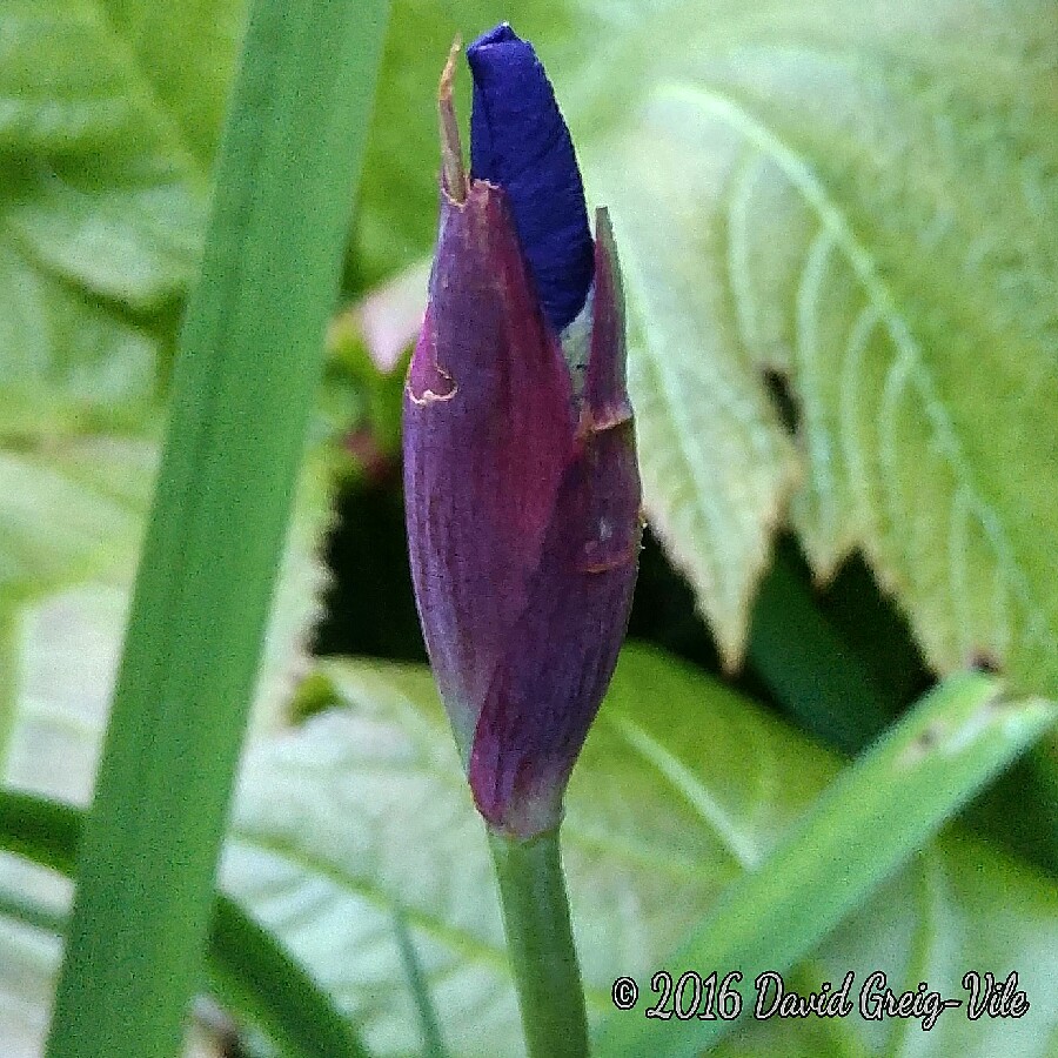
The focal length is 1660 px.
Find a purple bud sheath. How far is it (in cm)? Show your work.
Position in the image: (516, 480)
Edges: (504, 27), (528, 832)
Span in the image = √((528 − 504)² + (832 − 27)²) = 805 px
True span ≈ 6.8 cm
Distance = focal length × true span / span in the image = 1660 × 6.8 / 805 = 14.0 cm
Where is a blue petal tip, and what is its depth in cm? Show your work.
Position in the image: (530, 168)
Edges: (490, 29), (575, 314)
Span in the image = √((575 − 490)² + (314 − 29)²) = 297 px
True span ≈ 2.4 cm
Distance = focal length × true span / span in the image = 1660 × 2.4 / 297 = 13.4 cm
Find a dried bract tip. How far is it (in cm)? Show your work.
Position in the image: (450, 132)
Edges: (454, 201), (456, 37)
Span in the image = √((456 − 454)² + (201 − 37)²) = 164 px
True span ≈ 1.3 cm
Distance = focal length × true span / span in the image = 1660 × 1.3 / 164 = 13.2 cm
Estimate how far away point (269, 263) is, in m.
0.123
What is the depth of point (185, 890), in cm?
13.0
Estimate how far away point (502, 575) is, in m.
0.143
